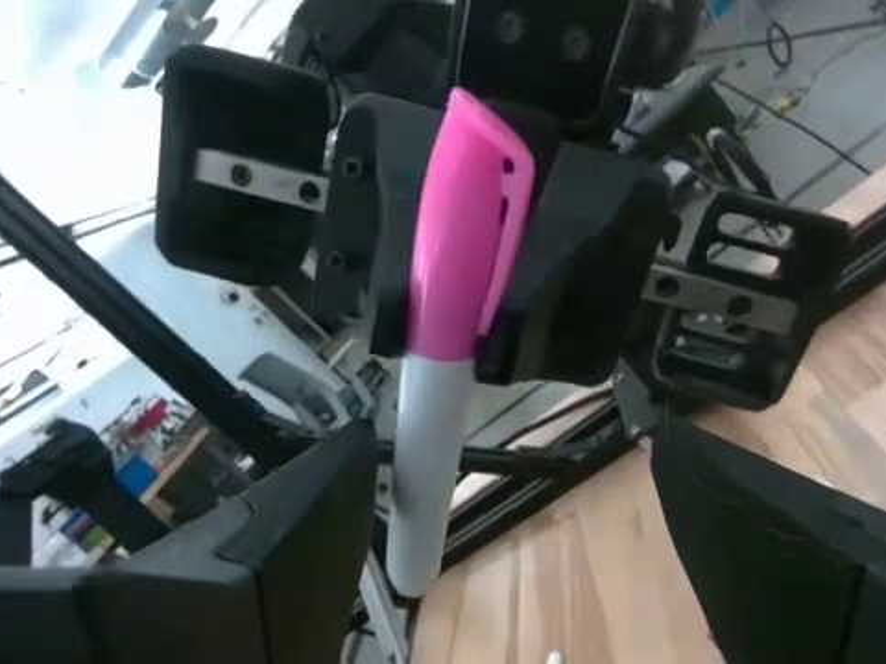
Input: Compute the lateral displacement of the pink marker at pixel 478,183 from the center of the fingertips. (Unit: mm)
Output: 7 left
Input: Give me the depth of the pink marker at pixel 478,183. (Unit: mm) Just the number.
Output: 89
